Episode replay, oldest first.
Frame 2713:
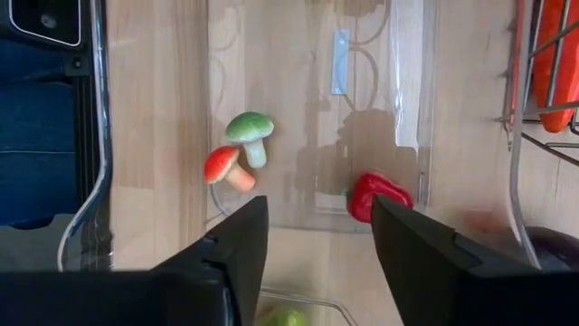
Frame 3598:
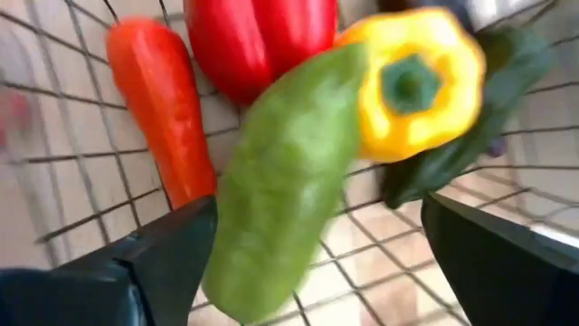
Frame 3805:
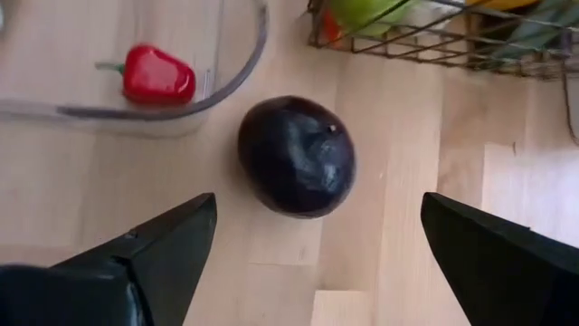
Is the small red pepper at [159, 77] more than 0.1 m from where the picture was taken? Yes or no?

Yes.

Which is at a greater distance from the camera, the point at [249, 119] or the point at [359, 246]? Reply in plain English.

Looks like the point at [359, 246].

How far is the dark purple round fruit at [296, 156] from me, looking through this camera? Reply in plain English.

Around 0.140 m.

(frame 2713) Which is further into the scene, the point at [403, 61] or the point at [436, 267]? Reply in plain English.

The point at [403, 61] is further away.

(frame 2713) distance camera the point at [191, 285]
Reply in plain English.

It's 0.043 m away.

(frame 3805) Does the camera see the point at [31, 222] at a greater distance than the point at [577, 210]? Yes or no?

No.

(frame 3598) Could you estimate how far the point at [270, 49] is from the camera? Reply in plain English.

It's about 0.128 m away.

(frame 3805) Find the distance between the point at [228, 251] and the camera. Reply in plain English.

Around 0.176 m.

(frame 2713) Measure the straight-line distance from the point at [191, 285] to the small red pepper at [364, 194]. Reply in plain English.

Somewhere around 0.130 m.

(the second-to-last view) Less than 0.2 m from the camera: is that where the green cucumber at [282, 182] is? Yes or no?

Yes.

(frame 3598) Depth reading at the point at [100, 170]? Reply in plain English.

I'd estimate 0.175 m.

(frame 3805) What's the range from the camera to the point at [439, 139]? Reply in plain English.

It's about 0.233 m away.

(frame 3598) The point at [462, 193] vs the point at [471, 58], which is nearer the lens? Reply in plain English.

The point at [471, 58] is nearer.

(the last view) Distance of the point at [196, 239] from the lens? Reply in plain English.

It's roughly 0.090 m from the lens.

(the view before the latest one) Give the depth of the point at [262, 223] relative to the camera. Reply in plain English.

Somewhere near 0.109 m.

